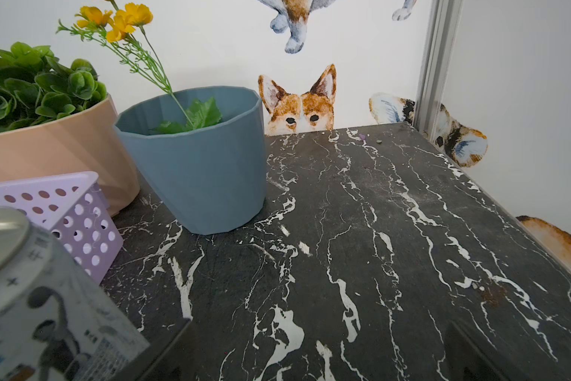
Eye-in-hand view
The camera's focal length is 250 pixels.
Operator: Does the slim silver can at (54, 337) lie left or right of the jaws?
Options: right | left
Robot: left
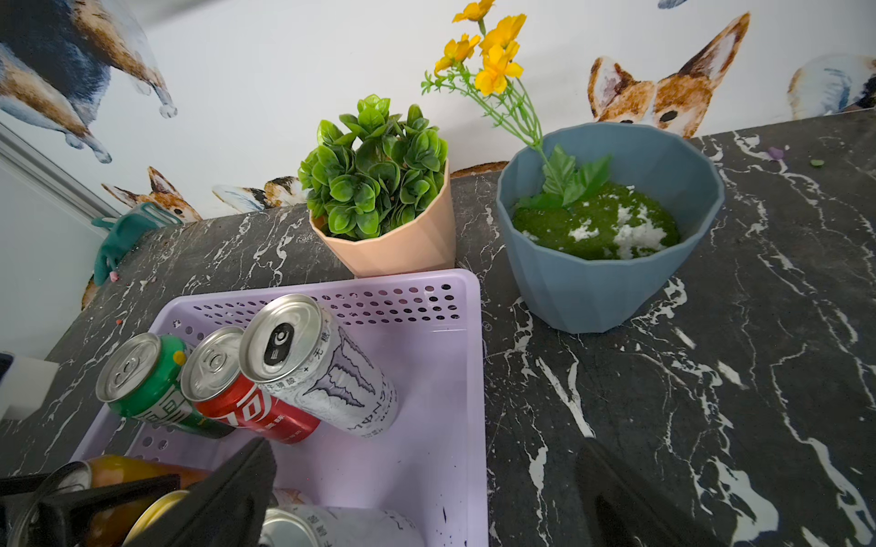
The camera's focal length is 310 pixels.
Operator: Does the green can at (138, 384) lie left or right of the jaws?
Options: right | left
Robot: left
